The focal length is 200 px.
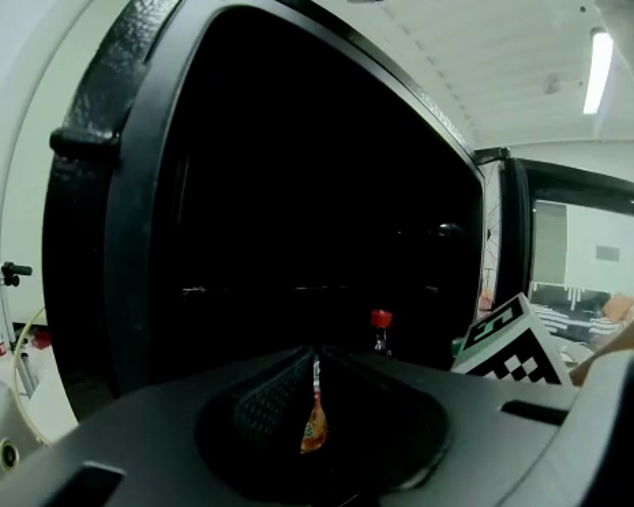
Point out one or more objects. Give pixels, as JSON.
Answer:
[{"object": "orange can", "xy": [311, 428]}]

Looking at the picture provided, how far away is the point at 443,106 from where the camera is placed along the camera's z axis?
176.6cm

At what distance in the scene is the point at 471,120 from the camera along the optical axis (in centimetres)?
216.1

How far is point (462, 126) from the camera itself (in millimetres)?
2119

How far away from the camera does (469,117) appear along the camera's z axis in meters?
2.112
